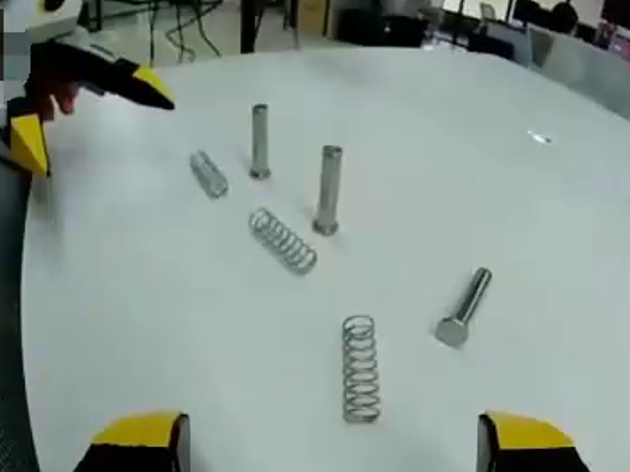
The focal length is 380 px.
**Question:** Would you say pixel (512, 218) lies more than 40 cm from where the camera is?
**Answer:** no

**Question:** Looking at this photo, is pixel (183, 295) farther from the camera than pixel (521, 205)?
**Answer:** no

**Question:** depth from camera for pixel (593, 227)
Measure in cm.
**Answer:** 29.2 cm

